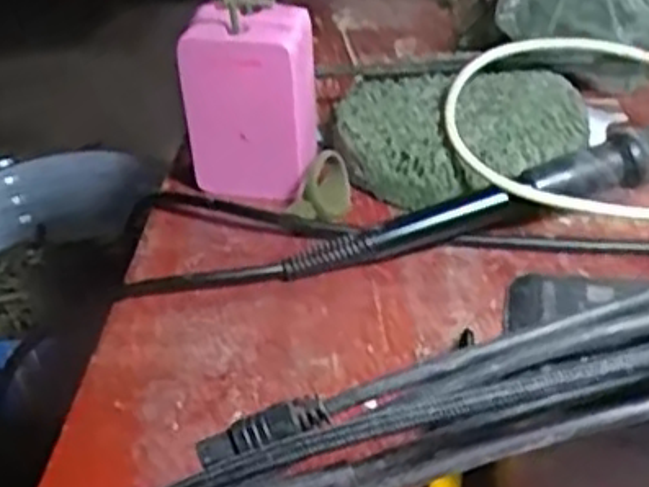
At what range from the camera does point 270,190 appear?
40.5cm

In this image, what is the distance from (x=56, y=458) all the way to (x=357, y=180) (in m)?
0.17

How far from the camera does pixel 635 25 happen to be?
1.423 ft

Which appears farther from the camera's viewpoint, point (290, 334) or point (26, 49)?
point (26, 49)

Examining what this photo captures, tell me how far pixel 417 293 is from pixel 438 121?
8.2 cm

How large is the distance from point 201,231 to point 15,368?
228 mm

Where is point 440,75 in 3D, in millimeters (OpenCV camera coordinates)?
(52, -75, 427)

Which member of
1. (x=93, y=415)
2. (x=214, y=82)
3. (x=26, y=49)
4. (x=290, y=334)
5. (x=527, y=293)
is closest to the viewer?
(x=527, y=293)

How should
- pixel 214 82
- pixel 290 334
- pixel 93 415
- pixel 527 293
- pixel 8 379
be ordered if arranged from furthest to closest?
pixel 8 379 → pixel 214 82 → pixel 290 334 → pixel 93 415 → pixel 527 293

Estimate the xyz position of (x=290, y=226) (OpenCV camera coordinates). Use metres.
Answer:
(-0.014, -0.007, 0.378)

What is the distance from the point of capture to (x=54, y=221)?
0.70 meters

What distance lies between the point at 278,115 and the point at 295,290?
0.08 meters

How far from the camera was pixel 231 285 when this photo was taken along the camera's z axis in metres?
0.35

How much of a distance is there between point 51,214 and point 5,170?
0.157 ft

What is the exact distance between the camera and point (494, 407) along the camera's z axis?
8.50 inches

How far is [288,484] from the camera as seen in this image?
8.24 inches

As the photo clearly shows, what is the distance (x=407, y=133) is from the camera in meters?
0.39

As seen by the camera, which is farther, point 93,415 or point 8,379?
point 8,379

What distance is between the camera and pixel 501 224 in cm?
36.0

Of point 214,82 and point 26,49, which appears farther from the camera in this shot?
point 26,49

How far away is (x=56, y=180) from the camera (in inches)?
26.96

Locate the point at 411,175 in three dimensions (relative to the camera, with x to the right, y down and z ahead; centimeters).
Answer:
(3.5, -2.7, 38.0)

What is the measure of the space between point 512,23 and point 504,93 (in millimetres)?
45
